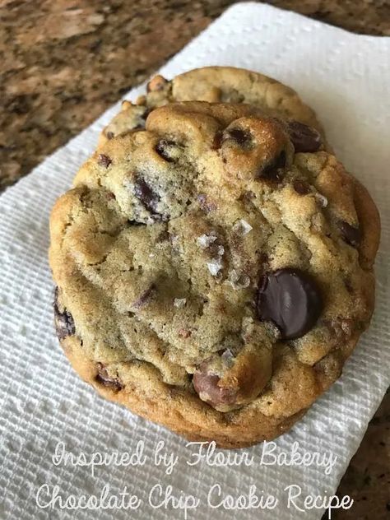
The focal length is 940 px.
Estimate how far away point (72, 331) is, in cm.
25.5
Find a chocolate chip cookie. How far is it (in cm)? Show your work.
Location: (215, 271)
Edges: (200, 439), (227, 104)
Apparent span = √((227 − 200)² + (439 − 104)²) = 336 px
True span ≈ 9.1 cm
Depth = focal length × true span ÷ apparent span = 940 × 9.1 ÷ 336 = 25.5 cm
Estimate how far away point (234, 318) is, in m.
0.25
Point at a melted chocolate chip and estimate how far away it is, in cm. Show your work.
Location: (290, 301)
Edges: (273, 272), (306, 331)
Apparent span = √((306 − 273)² + (331 − 272)²) = 68 px
True span ≈ 1.8 cm
Depth = focal length × true span ÷ apparent span = 940 × 1.8 ÷ 68 = 24.9 cm
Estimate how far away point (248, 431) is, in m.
0.25
